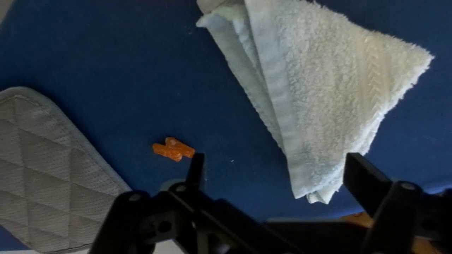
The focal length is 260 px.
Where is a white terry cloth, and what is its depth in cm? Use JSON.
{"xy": [325, 72], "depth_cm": 18.8}
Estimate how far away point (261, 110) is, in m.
0.227
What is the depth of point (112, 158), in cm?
27.5
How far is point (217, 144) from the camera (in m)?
0.250
